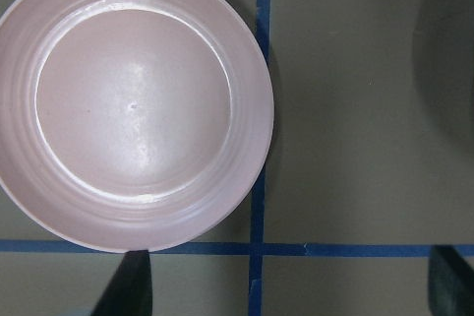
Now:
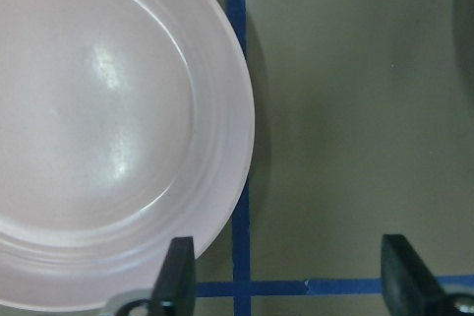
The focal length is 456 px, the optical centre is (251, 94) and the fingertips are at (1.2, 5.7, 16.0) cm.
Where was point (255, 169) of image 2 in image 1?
[271, 155]
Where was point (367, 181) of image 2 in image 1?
[351, 168]
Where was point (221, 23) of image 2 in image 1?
[254, 49]
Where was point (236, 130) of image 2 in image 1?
[259, 125]
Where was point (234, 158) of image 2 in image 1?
[257, 146]
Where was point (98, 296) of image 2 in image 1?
[153, 243]
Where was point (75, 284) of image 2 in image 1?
[136, 234]
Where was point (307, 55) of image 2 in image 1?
[310, 75]
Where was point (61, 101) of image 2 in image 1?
[137, 100]
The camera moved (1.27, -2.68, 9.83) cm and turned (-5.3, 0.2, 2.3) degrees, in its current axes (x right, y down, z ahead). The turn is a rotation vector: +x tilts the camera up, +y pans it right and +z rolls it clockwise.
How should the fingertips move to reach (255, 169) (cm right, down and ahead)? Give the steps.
Match in image 1: (271, 155)
Lens distortion: small
With the camera's turn undone = (271, 155) rotated by (5.3, -0.2, -2.3) degrees = (271, 112)
Parallax in y = 112 − 169 = -57 px
Pixels from centre = 112 − 94 = 18 px
Depth = (focal length × move down − pixels from centre × move ahead) ÷ parallax = (456 × (-2.68) − 18 × 9.83) ÷ (-57) = (-1222.08 − 176.94) ÷ (-57) = -1399.02 ÷ (-57) = 24.5 cm
Right of the camera = (x − centre x) × depth ÷ focal length = (255 − 251) × 24.5 ÷ 456 = 0.2 cm
Down from the camera = (y − centre y) × depth ÷ focal length = (169 − 94) × 24.5 ÷ 456 = 4.0 cm
From the fingertips = (right, down, depth) − fingertips = (0.2, 4.0, 24.5) − (1.2, 5.7, 16.0) = (-1.0, -1.7, 8.5) cm
Between the fingers? no
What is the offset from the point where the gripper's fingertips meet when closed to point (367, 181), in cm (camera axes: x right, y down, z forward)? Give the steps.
Match in image 1: (351, 168)
Lens distortion: small
With the camera's turn undone = (351, 168) rotated by (5.3, -0.2, -2.3) degrees = (350, 121)
Parallax in y = 121 − 181 = -60 px
Pixels from centre = 121 − 94 = 27 px
Depth = (focal length × move down − pixels from centre × move ahead) ÷ parallax = (456 × (-2.68) − 27 × 9.83) ÷ (-60) = (-1222.08 − 265.41) ÷ (-60) = -1487.49 ÷ (-60) = 24.8 cm
Right of the camera = (x − centre x) × depth ÷ focal length = (367 − 251) × 24.8 ÷ 456 = 6.3 cm
Down from the camera = (y − centre y) × depth ÷ focal length = (181 − 94) × 24.8 ÷ 456 = 4.7 cm
From the fingertips = (right, down, depth) − fingertips = (6.3, 4.7, 24.8) − (1.2, 5.7, 16.0) = (5.1, -1.0, 8.8) cm
Between the fingers? no
